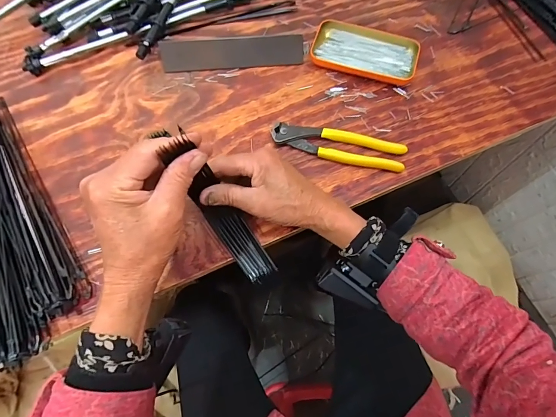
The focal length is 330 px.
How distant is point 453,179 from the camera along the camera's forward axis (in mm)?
1201

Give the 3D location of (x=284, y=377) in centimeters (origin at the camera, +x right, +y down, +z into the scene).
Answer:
(2.4, 51.3, 101.8)

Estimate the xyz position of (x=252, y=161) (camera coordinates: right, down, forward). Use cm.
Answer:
(-2.3, -4.6, 33.5)

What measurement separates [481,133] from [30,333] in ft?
1.830

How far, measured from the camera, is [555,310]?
3.295ft

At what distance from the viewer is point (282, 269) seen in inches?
44.43

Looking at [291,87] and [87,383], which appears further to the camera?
[291,87]

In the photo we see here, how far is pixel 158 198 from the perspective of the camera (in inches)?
10.87

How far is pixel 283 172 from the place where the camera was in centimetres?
33.8

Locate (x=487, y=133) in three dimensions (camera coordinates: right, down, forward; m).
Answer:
(0.280, -0.101, 0.423)

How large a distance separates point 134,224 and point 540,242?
3.730 ft

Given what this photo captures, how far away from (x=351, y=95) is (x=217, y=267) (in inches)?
11.37

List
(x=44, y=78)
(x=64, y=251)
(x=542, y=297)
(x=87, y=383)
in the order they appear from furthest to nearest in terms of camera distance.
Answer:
(x=542, y=297) → (x=44, y=78) → (x=64, y=251) → (x=87, y=383)

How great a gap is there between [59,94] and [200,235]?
0.293 m

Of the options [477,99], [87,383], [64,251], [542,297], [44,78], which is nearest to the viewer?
[87,383]

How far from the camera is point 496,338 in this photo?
0.919ft

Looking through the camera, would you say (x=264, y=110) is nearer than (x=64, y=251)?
No

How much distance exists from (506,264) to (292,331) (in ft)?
2.174

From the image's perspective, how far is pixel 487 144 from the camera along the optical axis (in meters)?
0.418

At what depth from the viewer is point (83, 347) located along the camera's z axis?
26.3 centimetres

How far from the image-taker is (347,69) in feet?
1.540

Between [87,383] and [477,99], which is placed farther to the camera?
[477,99]

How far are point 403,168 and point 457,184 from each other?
946 millimetres
